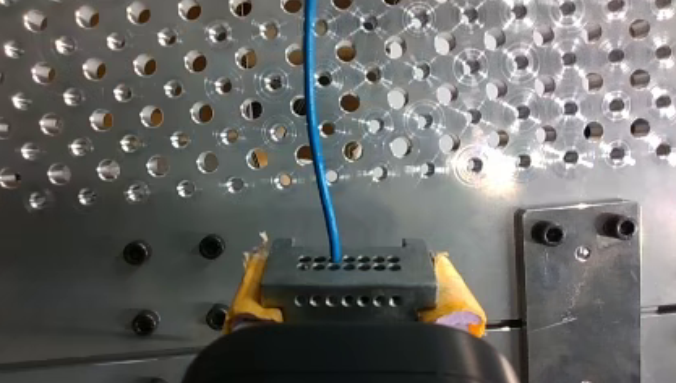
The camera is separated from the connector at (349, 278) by 0.112 m.
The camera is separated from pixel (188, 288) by 0.206 m.
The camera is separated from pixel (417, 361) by 0.076 m.
